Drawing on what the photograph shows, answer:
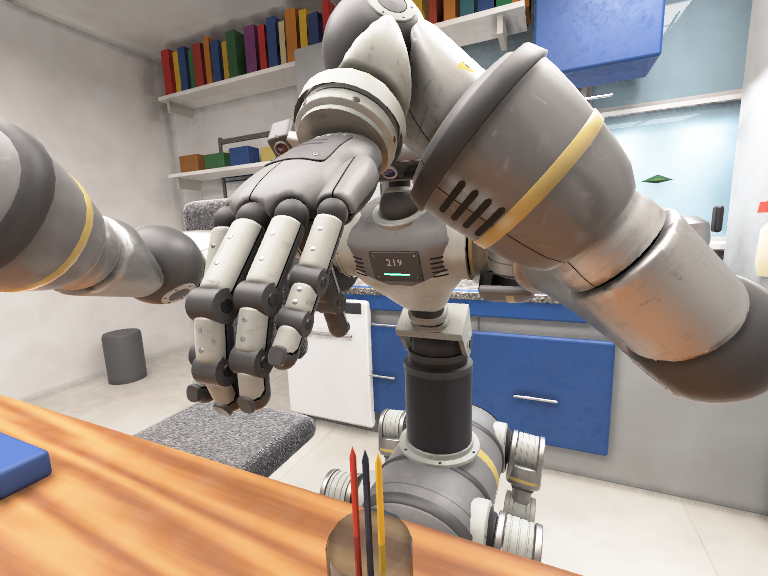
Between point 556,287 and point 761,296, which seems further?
point 556,287

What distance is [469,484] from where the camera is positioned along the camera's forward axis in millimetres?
798

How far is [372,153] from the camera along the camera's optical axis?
0.192 metres

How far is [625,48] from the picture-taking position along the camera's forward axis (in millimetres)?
1730

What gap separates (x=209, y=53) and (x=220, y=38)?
10.89 inches

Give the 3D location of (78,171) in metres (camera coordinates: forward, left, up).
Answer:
(2.828, 2.349, 0.896)

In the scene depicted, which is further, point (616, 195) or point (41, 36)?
point (41, 36)

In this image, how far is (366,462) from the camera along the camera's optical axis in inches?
12.01

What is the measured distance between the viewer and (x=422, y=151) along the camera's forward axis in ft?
0.809

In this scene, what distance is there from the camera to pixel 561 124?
0.639 ft

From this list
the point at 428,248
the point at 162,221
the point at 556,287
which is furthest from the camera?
the point at 162,221

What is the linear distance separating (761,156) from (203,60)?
349.7 centimetres

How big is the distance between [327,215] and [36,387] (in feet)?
11.765

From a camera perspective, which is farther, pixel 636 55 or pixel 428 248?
pixel 636 55

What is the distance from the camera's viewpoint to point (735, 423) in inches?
53.74

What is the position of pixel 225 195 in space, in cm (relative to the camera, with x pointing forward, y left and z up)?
(327.6, 141.1, 82.4)

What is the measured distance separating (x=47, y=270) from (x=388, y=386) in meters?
1.755

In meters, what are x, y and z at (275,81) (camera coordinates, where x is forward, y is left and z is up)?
(2.744, 0.809, 1.541)

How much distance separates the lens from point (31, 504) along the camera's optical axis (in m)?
0.524

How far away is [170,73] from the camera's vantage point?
3024 millimetres

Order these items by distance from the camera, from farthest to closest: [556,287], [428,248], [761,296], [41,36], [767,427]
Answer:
[41,36] > [767,427] > [428,248] > [556,287] > [761,296]

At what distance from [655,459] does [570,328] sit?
617mm

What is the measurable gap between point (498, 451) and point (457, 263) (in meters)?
0.640
